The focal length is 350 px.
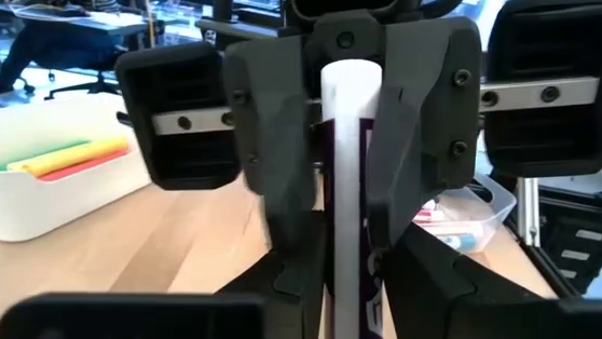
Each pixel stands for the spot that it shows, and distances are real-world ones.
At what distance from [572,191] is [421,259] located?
660mm

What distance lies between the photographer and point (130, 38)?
6.379 feet

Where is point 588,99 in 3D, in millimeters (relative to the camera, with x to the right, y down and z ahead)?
(105, -25, 121)

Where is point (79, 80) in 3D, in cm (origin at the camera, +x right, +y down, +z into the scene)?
(-158.9, -64.0, 253.8)

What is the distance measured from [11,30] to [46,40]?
14.59 inches

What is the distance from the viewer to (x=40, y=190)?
12.83 inches

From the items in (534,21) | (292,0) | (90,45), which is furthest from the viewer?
(90,45)

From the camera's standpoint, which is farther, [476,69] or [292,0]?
[292,0]

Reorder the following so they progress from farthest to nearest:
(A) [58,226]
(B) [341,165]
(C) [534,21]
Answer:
1. (A) [58,226]
2. (C) [534,21]
3. (B) [341,165]

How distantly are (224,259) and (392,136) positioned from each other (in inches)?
12.24

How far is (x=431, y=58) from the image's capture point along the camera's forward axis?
4.31 inches

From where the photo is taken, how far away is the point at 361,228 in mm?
92

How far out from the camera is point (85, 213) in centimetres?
38.3

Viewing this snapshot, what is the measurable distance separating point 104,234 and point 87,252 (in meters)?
0.027

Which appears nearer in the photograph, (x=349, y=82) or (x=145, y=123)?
(x=349, y=82)

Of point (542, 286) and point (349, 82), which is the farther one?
point (542, 286)

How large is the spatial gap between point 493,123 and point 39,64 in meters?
2.652

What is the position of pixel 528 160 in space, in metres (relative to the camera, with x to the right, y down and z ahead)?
(0.090, -0.004, 0.133)

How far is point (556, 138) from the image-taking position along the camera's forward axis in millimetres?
130

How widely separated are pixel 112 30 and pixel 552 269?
1.887 m

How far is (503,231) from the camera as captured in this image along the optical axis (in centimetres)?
50.0

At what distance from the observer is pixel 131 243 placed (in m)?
0.361

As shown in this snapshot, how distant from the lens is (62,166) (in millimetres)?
414
